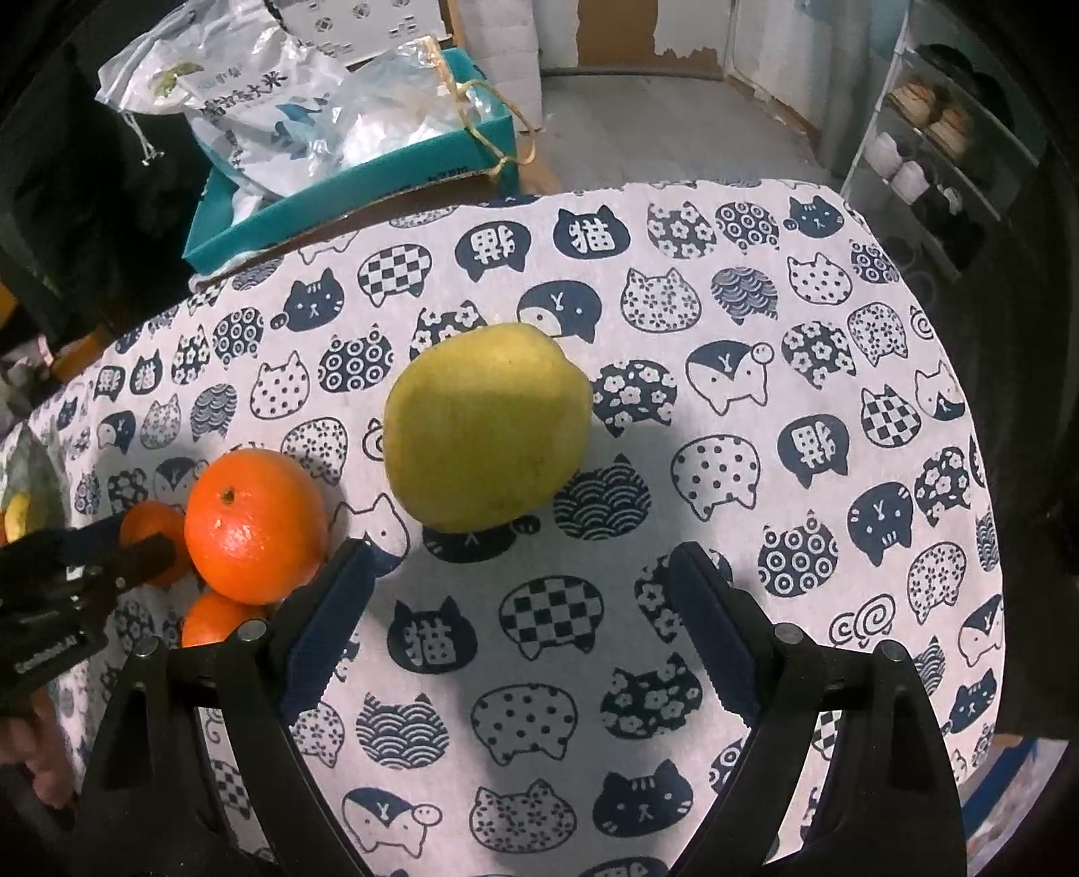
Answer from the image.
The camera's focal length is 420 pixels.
Operator: If the yellow-green fruit at (x=489, y=418) were slid straight toward the orange at (x=256, y=525), would it move left or right across the image?
Robot: left
Operator: If arms enter from the left and right edges of the photo and the nearer arm always does the grasp, should the left arm take the orange at (x=256, y=525)?
Robot: yes
